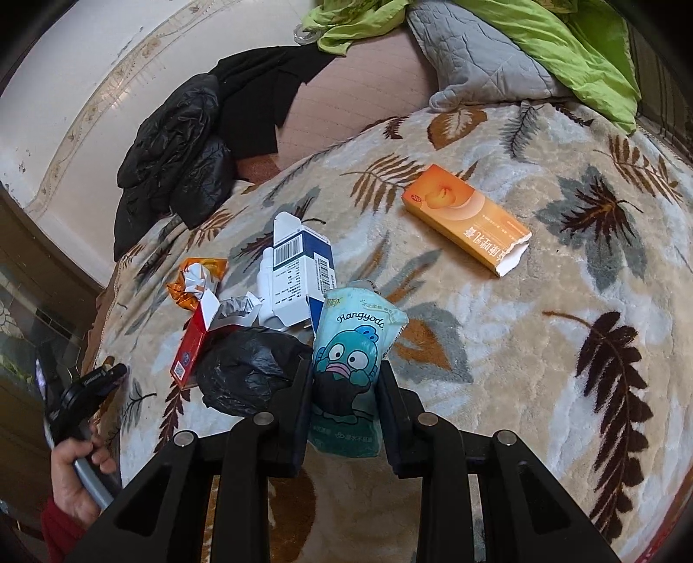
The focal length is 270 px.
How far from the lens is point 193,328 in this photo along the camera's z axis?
175 mm

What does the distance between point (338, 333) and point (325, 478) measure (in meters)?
0.102

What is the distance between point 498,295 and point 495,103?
409mm

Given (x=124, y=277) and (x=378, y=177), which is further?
(x=124, y=277)

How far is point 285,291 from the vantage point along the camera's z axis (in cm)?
20.1

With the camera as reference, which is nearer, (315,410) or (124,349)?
(315,410)

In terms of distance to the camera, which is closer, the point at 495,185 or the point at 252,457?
the point at 252,457

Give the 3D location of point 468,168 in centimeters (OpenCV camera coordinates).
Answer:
(14.1, -14.5, 24.6)

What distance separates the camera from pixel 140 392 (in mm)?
248

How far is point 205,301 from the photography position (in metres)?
0.171

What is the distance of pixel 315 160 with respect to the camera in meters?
0.416

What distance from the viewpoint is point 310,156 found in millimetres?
455

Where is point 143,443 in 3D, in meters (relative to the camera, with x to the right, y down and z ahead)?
(-0.228, 0.166, 0.208)

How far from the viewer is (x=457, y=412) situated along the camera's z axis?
13.3 centimetres

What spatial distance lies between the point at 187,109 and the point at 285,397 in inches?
23.02

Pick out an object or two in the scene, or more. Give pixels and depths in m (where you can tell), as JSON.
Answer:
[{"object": "orange box", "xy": [465, 219], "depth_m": 0.176}, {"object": "black plastic bag", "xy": [249, 367], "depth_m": 0.151}, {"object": "red pack", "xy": [190, 348], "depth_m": 0.175}, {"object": "grey pillow", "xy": [480, 60]}, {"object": "orange wrapper", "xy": [197, 281], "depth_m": 0.260}, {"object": "green blanket", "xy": [541, 39]}]

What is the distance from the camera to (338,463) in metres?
0.142

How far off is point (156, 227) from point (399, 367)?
626mm
